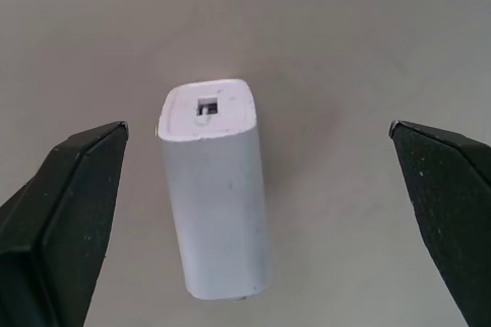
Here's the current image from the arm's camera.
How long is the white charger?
0.063 m

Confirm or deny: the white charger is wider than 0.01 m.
yep

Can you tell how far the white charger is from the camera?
0.101 m

